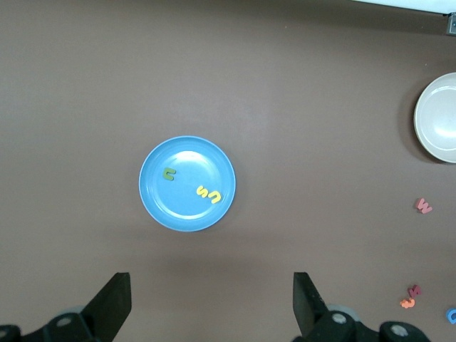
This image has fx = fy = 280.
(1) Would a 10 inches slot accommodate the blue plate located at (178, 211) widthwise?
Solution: Yes.
